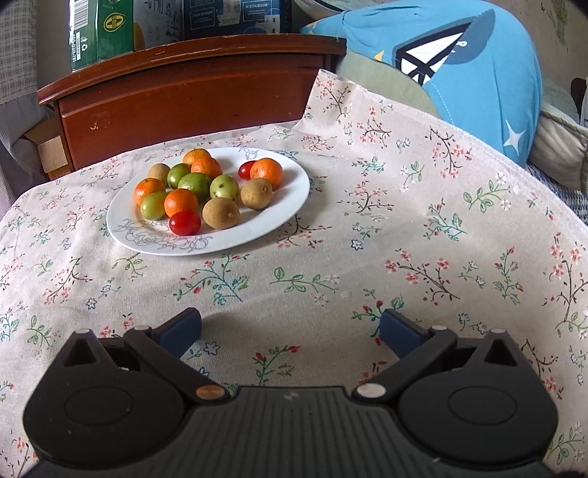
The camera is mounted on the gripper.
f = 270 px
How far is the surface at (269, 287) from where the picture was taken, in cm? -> About 17.7 centimetres
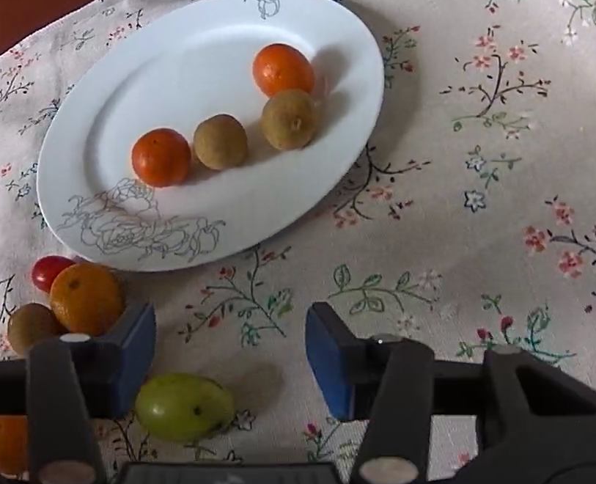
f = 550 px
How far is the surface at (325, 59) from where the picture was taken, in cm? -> About 28.3 centimetres
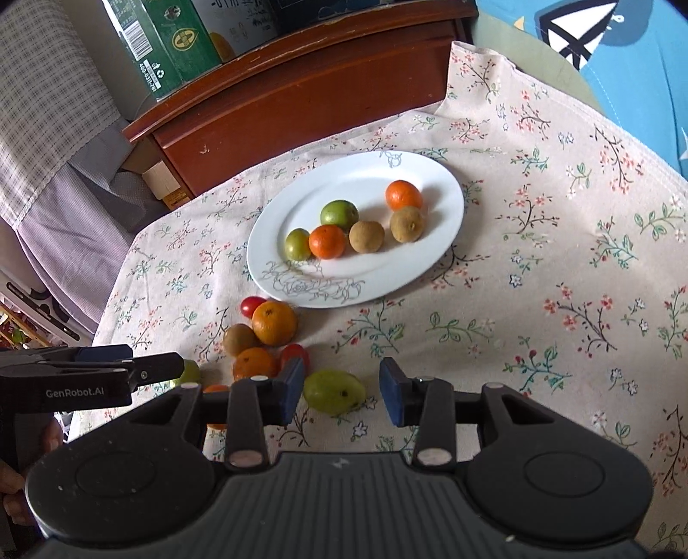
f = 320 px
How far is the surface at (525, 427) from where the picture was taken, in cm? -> About 6.1 centimetres
